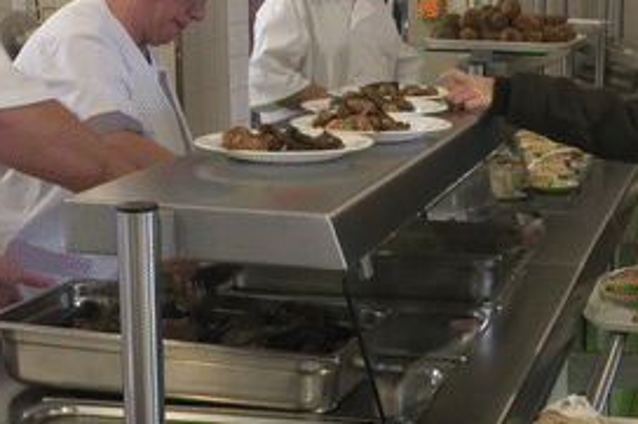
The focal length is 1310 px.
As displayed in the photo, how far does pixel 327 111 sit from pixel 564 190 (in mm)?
1332

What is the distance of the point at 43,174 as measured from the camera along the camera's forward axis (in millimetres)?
1757

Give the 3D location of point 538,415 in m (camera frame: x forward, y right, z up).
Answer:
(2.02, 0.34, -0.32)

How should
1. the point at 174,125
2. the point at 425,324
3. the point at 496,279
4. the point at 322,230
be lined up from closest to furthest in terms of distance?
the point at 322,230, the point at 425,324, the point at 496,279, the point at 174,125

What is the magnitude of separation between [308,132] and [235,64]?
5.20 m

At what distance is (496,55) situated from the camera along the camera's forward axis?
11.8ft

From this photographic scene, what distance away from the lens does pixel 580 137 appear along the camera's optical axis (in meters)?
2.47

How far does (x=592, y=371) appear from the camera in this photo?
97.5 inches

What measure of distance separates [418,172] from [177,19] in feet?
3.59

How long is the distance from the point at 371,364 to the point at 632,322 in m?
1.05

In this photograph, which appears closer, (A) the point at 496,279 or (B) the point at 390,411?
(B) the point at 390,411

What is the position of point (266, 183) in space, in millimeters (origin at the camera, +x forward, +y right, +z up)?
(1630, -66, 35)

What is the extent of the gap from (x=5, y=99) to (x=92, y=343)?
349mm

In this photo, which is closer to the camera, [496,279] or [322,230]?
[322,230]

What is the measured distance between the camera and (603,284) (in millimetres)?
2831

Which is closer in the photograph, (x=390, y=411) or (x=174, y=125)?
(x=390, y=411)

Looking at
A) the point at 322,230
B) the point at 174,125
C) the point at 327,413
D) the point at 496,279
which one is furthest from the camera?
the point at 174,125

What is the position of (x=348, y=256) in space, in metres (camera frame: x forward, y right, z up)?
(1.43, 0.03, -0.05)

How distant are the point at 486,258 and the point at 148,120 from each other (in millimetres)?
810

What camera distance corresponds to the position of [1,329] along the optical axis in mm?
1808

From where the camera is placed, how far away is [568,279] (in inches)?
104

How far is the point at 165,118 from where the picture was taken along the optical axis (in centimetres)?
282

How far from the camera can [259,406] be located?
1.70 m
